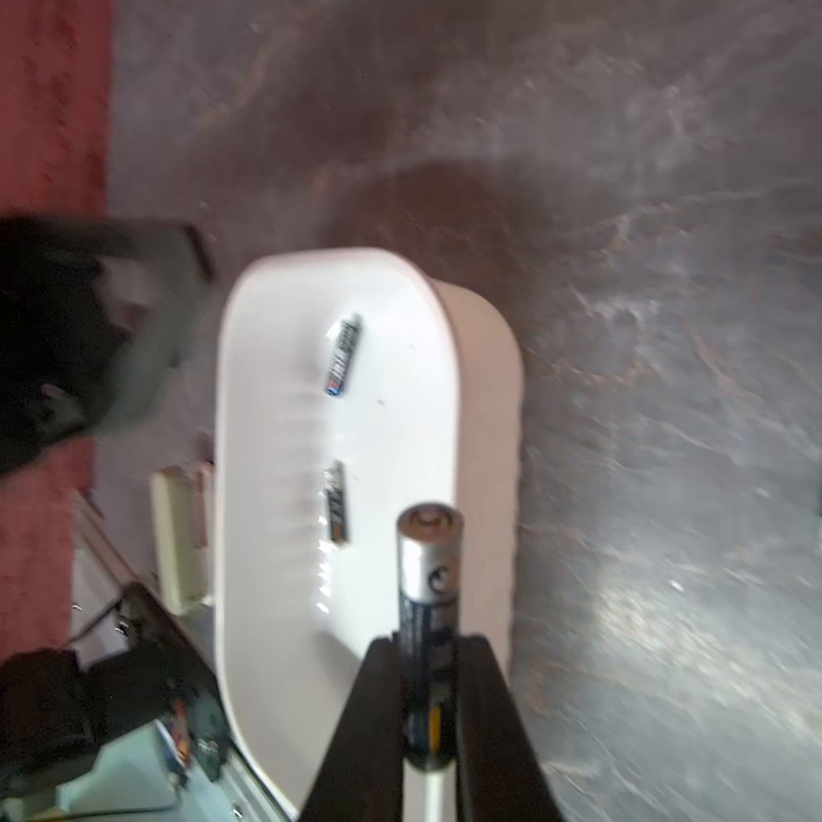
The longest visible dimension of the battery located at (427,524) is 4 cm.
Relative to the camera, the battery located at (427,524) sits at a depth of 8 cm.
